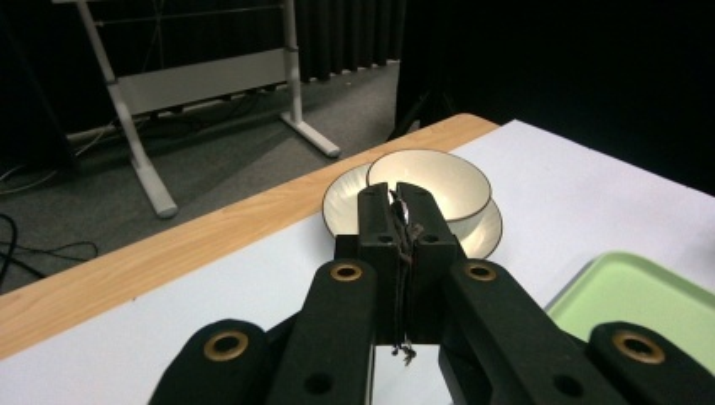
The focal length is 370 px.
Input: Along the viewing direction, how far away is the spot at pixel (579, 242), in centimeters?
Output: Somewhere near 38.9 centimeters.
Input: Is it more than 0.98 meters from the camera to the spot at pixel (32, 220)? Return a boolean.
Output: True
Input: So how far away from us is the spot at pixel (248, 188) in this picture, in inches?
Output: It's about 59.5 inches away.
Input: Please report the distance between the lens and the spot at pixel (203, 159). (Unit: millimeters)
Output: About 1670 millimeters from the camera.
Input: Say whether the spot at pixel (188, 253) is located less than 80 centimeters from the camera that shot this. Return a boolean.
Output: True
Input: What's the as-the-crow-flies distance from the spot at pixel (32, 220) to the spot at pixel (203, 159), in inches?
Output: My estimate is 25.4 inches.
